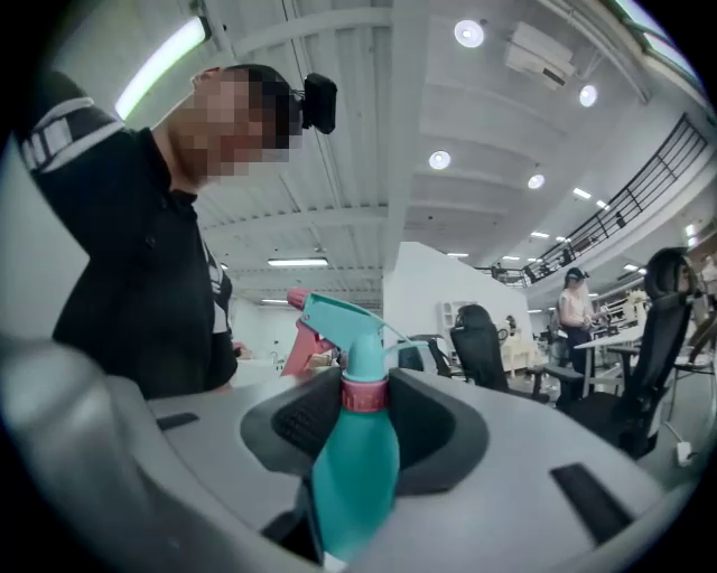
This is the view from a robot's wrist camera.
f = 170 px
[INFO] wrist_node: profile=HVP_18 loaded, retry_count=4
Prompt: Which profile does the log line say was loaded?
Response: The log line says the profile HVP_18 was loaded.

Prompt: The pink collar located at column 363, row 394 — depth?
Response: 3.6 inches

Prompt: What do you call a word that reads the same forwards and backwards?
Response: A word that reads the same in both directions is called a palindrome.

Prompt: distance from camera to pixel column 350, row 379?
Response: 3.7 inches

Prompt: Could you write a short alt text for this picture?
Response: A fisheye view of a bright, white workspace with office chairs and people, seen from a gripper in the foreground.

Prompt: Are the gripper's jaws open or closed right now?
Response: Closed around an object

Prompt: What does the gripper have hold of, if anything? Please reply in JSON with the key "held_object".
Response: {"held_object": "teal spray bottle with a pink trigger"}

